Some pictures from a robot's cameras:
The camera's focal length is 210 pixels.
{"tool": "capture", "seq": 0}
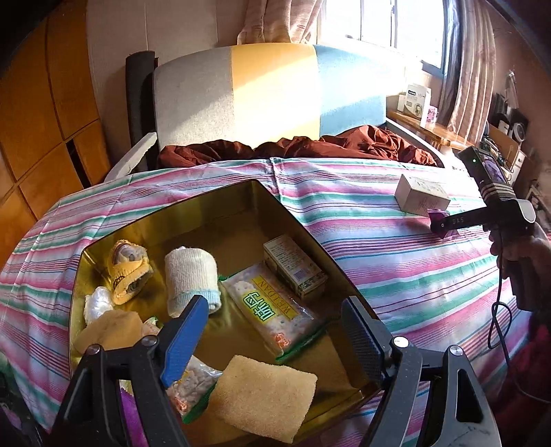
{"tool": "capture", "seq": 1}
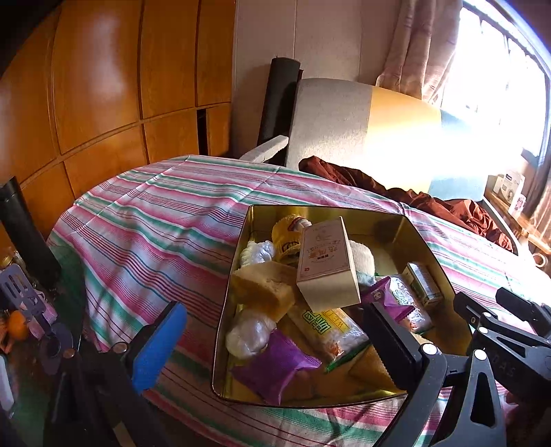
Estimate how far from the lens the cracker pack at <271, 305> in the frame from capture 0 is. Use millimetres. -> 183
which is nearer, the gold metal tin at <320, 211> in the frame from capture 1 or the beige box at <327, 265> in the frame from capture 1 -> beige box
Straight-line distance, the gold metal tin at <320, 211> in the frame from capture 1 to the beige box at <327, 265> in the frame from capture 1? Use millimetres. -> 163
